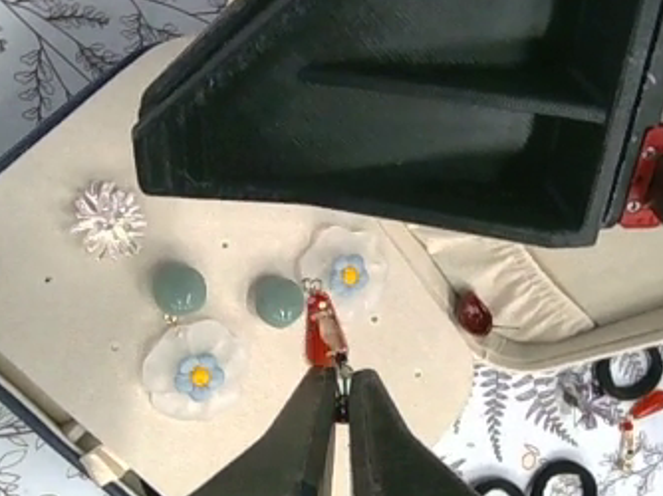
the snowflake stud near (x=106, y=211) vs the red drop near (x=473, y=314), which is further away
The red drop.
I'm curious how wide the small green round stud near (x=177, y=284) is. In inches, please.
0.6 in.
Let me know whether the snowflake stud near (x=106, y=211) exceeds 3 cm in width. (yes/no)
No.
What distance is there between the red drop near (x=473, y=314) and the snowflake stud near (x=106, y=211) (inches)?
4.8 in.
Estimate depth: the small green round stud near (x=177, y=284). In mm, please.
211 mm.
